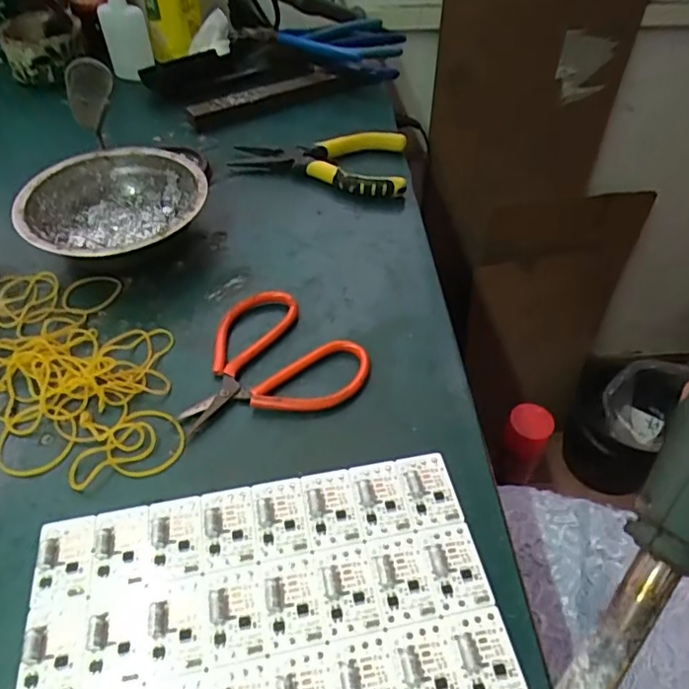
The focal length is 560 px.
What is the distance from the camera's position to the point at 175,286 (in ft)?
1.280

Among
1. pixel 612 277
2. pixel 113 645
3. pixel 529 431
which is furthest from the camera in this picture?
pixel 612 277

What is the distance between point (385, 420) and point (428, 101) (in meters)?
0.533

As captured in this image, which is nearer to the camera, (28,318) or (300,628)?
(300,628)

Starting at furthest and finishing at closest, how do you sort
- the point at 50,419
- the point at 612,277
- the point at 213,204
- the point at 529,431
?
the point at 612,277, the point at 529,431, the point at 213,204, the point at 50,419

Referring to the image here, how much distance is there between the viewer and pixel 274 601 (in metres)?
0.247

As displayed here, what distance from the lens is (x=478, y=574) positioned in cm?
26.0

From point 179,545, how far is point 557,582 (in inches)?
10.34

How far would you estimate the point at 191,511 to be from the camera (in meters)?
0.279

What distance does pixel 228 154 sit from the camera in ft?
1.588

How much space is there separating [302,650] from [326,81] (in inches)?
18.80

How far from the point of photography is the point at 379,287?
39.1 centimetres

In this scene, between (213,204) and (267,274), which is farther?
(213,204)

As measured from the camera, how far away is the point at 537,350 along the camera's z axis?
38.64 inches

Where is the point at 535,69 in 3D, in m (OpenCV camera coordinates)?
(0.230, -0.330, 0.674)

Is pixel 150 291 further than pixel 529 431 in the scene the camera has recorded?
No

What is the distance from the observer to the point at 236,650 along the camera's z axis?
238 mm

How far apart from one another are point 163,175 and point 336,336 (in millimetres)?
196

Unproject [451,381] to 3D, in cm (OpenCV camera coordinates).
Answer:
(6.5, 2.2, 34.1)

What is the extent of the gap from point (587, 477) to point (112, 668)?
3.309 ft

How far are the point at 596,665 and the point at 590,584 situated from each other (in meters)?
0.194

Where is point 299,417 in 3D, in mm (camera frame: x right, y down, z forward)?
(-26, 41, 319)

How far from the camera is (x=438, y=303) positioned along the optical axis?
37.6 cm
